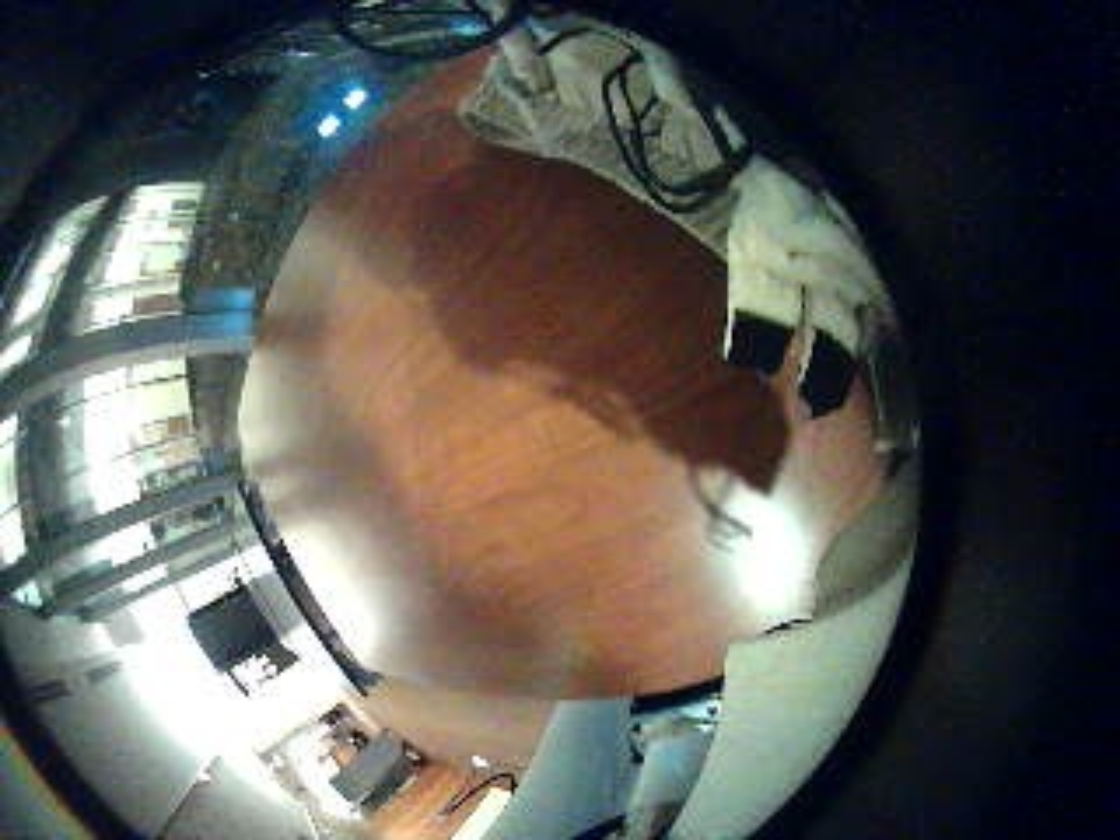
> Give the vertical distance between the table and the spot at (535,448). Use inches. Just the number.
0.0
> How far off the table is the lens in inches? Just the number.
5.9
